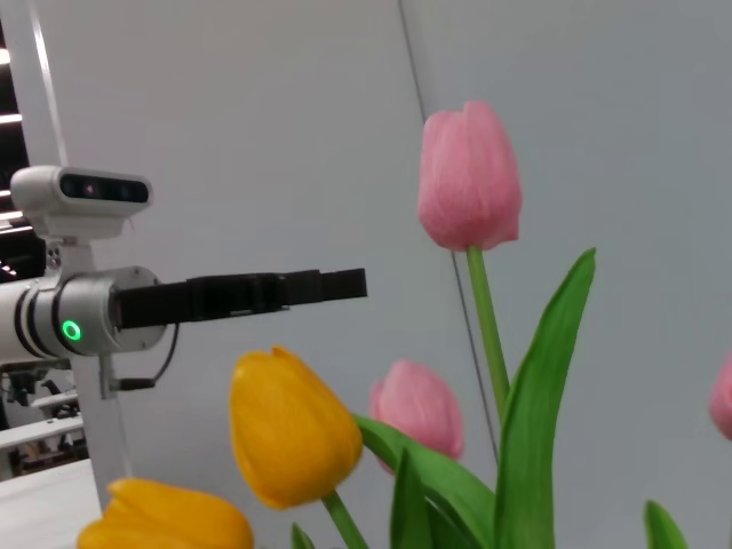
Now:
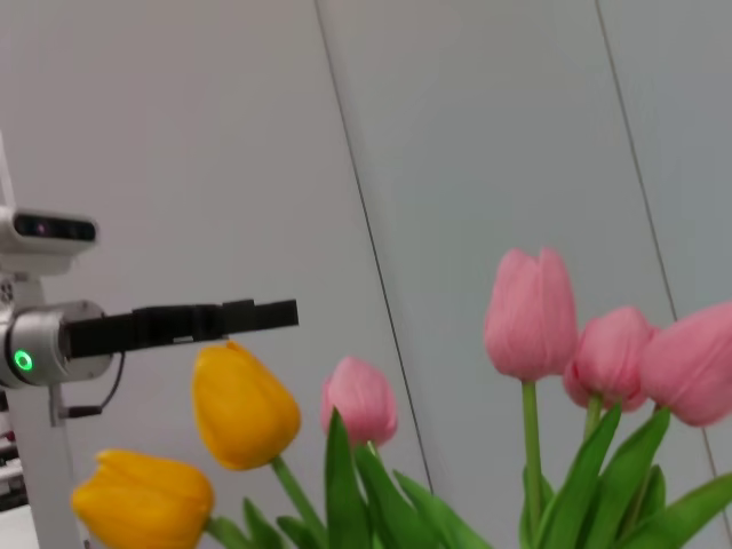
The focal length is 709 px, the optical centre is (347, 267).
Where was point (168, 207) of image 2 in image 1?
[225, 169]
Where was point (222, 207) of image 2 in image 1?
[282, 170]
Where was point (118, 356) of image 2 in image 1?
[172, 327]
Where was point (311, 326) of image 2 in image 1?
[375, 298]
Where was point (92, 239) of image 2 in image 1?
[145, 201]
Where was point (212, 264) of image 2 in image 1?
[271, 231]
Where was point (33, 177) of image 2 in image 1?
[85, 137]
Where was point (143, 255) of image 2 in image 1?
[199, 220]
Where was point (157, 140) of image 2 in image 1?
[214, 96]
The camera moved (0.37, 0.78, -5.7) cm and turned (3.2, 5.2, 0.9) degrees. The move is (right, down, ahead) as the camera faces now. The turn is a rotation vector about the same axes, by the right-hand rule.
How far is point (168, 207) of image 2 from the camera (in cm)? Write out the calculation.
Match in image 1: (225, 169)
Lens distortion: small
Without the rotation = (225, 169) rotated by (-3.2, -5.2, -0.9) degrees = (157, 210)
Parallax in x = 157 − 168 = -11 px
Pixels from centre = 157 − 347 = -190 px
Depth = (focal length × move right − pixels from centre × move ahead) ÷ parallax = (709 × 0.37 − (-190) × (-5.7)) ÷ (-11) = (262.33 − 1083) ÷ (-11) = -820.67 ÷ (-11) = 74.6 cm
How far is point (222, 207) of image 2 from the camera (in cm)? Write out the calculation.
Match in image 1: (282, 170)
Lens distortion: small
Without the rotation = (282, 170) rotated by (-3.2, -5.2, -0.9) degrees = (216, 211)
Parallax in x = 216 − 222 = -6 px, too small to triangulate
Depth ≈ 76.8 cm
